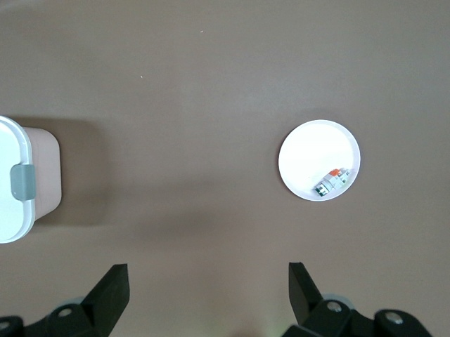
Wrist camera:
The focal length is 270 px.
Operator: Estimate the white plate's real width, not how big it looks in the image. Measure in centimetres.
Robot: 18.2 cm.
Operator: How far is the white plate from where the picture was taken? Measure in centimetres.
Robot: 62.3 cm.
